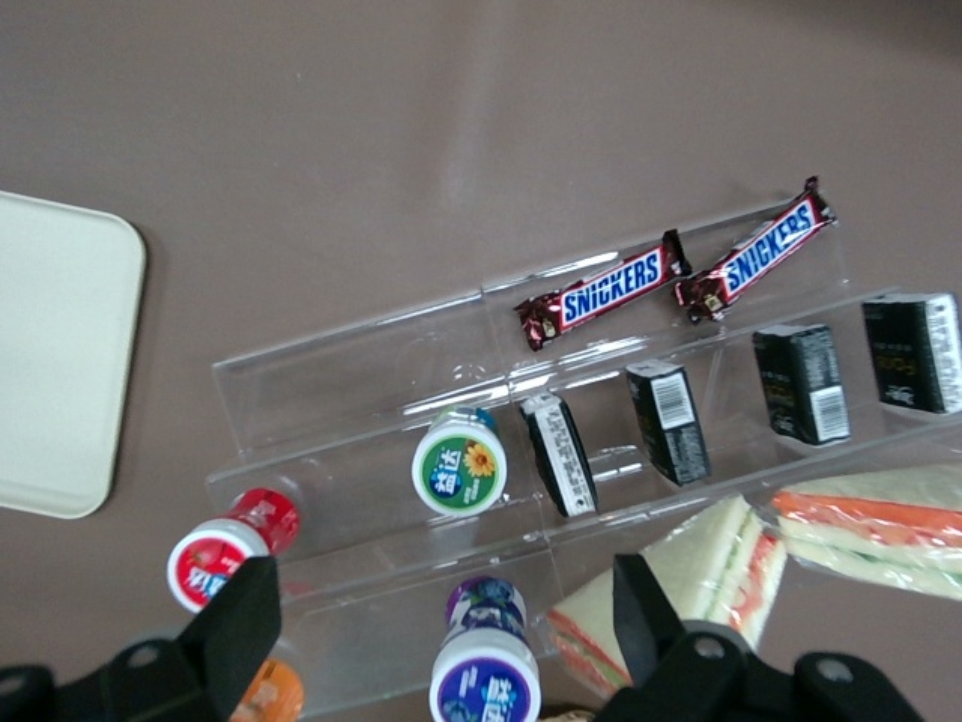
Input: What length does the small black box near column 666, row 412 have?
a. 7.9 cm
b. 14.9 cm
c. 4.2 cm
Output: a.
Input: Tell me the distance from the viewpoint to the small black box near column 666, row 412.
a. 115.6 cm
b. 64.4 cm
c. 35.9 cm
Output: c.
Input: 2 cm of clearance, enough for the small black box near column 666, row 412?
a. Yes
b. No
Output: b.
